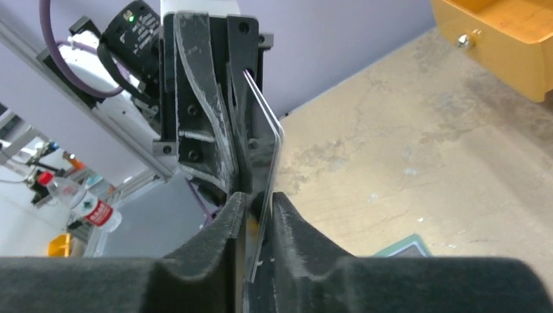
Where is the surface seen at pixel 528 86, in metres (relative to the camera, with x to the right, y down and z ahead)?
(0.273, -0.076, 0.375)

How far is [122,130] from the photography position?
849mm

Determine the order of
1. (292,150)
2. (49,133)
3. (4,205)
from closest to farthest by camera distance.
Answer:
(292,150), (49,133), (4,205)

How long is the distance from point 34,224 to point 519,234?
10.634ft

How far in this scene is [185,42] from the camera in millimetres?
202

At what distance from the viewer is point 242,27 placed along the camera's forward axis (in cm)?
22.0

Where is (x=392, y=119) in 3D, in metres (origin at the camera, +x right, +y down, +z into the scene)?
(0.208, -0.067, 0.619)

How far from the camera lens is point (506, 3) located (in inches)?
19.78

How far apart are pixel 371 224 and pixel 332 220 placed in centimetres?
6.8

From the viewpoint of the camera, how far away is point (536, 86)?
365 millimetres

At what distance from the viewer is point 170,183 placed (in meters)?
0.924

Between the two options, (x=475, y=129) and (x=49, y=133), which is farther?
(x=49, y=133)

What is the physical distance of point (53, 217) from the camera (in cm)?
283.8

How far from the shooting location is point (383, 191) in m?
0.528

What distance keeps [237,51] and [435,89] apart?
19.84 inches

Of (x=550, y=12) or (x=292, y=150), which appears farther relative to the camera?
(x=292, y=150)

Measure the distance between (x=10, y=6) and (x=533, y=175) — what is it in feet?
3.108

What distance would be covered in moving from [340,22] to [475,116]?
1.185 ft

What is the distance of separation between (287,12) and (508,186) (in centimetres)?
52.4

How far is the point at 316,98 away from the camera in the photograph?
80.4 cm

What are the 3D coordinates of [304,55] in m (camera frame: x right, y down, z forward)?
(0.064, -0.234, 0.789)

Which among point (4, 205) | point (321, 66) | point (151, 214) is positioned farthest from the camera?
point (4, 205)

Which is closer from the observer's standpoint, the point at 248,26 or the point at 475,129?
the point at 248,26
